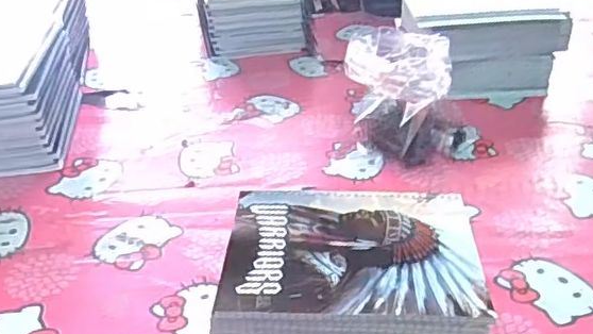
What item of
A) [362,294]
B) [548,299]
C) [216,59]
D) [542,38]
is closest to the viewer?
[362,294]

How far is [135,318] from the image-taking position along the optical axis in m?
0.558

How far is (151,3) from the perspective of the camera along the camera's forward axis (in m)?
1.243

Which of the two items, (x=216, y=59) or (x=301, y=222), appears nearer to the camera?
(x=301, y=222)

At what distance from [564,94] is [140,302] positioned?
0.684m

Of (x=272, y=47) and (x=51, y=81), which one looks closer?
(x=51, y=81)

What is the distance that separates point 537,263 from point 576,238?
2.53 inches

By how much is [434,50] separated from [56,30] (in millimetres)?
507

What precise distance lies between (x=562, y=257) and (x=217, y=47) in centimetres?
61.2

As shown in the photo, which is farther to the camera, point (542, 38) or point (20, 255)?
point (542, 38)

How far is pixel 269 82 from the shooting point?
959mm

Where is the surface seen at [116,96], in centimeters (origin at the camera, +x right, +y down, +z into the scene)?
(-26.4, -10.4, 91.4)

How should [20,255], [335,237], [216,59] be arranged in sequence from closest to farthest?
[335,237] < [20,255] < [216,59]

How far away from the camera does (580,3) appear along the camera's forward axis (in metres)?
1.212

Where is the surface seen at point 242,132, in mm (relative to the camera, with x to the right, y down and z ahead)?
(-71, -46, 824)

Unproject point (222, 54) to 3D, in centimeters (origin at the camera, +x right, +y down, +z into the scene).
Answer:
(-11.9, -18.0, 100.1)

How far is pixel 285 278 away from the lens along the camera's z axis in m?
0.475

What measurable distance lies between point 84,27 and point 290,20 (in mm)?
336

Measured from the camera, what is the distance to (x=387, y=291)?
45.7 centimetres

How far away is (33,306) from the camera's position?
0.568 m

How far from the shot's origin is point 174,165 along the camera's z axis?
760 millimetres

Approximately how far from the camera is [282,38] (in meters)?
1.010

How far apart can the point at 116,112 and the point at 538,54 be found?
59.6 centimetres
